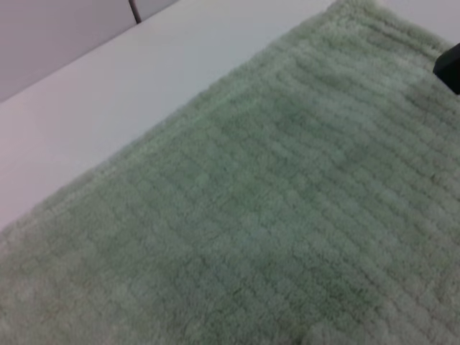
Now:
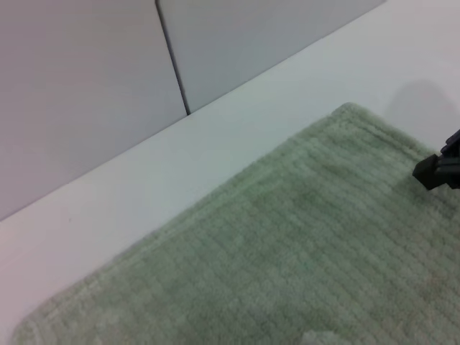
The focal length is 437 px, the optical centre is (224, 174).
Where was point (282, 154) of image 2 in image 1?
[260, 65]
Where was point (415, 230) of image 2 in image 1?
[445, 155]
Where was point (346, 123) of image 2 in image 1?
[346, 20]
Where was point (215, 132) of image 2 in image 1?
[173, 42]
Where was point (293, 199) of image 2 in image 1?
[277, 122]
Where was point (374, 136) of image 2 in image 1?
[384, 35]
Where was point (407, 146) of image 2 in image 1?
[429, 45]
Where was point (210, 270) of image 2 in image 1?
[163, 221]
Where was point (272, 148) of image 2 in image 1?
[247, 59]
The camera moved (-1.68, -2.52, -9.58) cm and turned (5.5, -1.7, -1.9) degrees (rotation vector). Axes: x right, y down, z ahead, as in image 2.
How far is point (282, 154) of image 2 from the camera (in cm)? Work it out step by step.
Same point in image 1: (260, 65)
Lens distortion: small
Corrected for the turn = (260, 65) rotated by (-5.5, 1.7, 1.9) degrees = (275, 110)
Shift in y = 110 - 154 = -44 px
Pixels from centre = 110 - 174 = -64 px
Depth = (focal length * move down - pixels from centre * move ahead) / shift = (437 * (-2.52) - (-64) * (-9.58)) / (-44) = (-1101.24 - 613.12) / (-44) = -1714.36 / (-44) = 39.0 cm
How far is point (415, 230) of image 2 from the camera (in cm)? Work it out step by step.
Same point in image 1: (445, 155)
Lens distortion: small
Corrected for the turn = (445, 155) rotated by (-5.5, 1.7, 1.9) degrees = (462, 205)
Shift in x = 462 - 415 = 47 px
Pixels from centre = 462 - 224 = 238 px
Depth = (focal length * move right - pixels from centre * move ahead) / shift = (437 * (-1.68) - 238 * (-9.58)) / 47 = (-734.16 - (-2280.04)) / 47 = 1545.88 / 47 = 32.9 cm
